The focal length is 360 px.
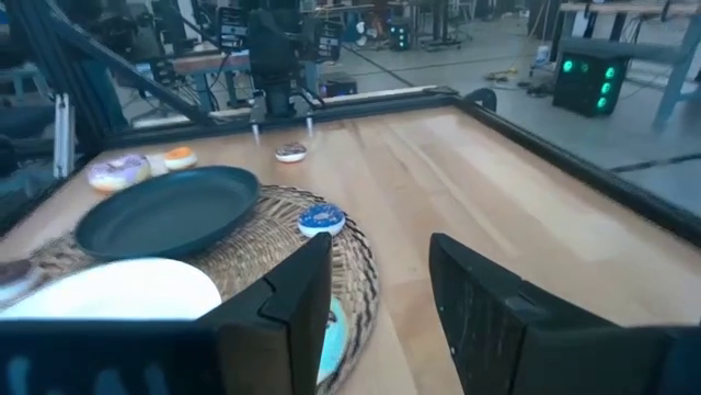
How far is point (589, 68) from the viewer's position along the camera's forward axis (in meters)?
2.449

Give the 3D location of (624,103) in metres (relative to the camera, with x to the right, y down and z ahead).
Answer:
(2.155, -0.738, 2.747)

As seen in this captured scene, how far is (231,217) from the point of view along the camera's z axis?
0.395 metres

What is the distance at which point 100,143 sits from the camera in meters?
0.664

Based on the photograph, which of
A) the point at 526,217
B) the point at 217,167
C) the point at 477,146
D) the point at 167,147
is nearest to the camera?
the point at 526,217

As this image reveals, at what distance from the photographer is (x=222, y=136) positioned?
2.326 ft

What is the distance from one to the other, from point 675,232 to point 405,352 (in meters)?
0.296

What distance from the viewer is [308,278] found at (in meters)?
0.076

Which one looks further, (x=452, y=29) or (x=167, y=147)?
(x=452, y=29)

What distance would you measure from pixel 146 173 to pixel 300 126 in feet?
1.001

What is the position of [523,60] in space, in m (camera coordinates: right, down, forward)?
(1.783, -1.401, 3.607)

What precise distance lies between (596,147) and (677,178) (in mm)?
446

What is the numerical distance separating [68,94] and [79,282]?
0.475 meters

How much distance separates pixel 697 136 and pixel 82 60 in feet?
9.749

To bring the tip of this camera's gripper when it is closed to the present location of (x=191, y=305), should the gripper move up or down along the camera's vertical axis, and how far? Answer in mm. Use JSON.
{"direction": "down", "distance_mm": 66}

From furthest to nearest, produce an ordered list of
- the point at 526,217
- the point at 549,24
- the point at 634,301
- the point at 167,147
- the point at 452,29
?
the point at 452,29
the point at 549,24
the point at 167,147
the point at 526,217
the point at 634,301

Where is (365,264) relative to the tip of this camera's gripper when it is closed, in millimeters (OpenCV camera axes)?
(5, 43, 220)

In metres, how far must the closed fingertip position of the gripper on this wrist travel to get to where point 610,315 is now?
0.252

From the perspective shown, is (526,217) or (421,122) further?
(421,122)

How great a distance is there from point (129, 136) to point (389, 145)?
502 millimetres

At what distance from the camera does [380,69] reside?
369.0cm

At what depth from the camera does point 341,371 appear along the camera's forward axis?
0.236 m

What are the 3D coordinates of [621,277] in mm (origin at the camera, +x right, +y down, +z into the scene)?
(230, 66, 297)

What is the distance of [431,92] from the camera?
805 mm

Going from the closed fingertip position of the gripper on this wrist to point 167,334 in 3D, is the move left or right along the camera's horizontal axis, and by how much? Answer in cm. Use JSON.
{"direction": "left", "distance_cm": 2.9}

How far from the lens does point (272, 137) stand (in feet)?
2.228

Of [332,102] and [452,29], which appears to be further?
[452,29]
